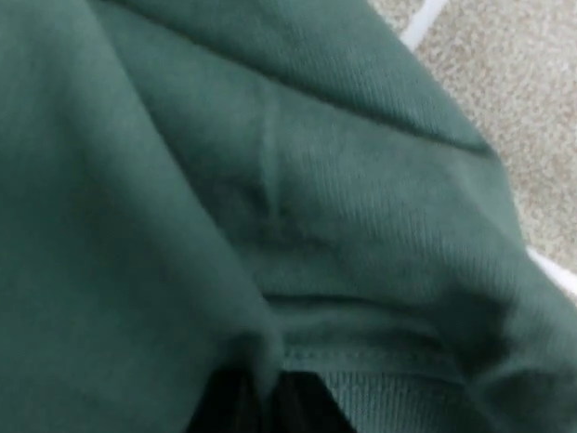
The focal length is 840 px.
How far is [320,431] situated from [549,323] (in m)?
0.04

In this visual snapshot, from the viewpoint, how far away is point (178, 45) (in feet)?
0.38

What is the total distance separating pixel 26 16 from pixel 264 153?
0.04 meters

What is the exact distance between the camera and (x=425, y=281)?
12.2 cm

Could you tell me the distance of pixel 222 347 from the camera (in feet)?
0.41

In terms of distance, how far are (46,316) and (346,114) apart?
54 millimetres

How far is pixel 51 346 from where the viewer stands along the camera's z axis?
0.13 meters

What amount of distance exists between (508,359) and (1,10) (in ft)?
0.28

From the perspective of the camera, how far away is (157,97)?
0.11 m

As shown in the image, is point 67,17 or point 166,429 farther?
point 166,429

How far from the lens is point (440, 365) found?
13.1 cm

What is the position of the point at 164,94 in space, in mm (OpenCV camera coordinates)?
(-17, -17, 114)

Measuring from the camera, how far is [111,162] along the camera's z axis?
116 mm

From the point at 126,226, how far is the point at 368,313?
39 mm

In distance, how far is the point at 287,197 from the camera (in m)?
0.12

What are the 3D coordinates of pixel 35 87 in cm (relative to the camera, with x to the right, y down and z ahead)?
(-3.4, -1.8, 11.3)

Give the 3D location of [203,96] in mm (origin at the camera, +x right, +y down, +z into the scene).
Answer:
(-12, -16, 114)

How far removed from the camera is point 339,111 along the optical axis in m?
0.12
